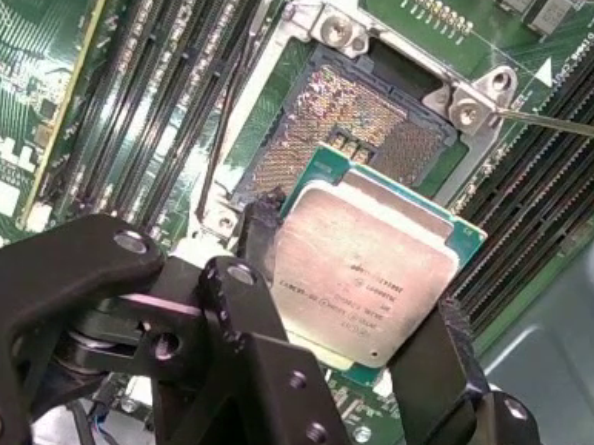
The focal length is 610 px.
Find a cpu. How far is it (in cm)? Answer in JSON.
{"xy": [365, 267], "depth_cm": 14.5}
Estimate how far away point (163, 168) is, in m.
0.20
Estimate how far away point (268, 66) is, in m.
0.18
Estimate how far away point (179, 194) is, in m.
0.20
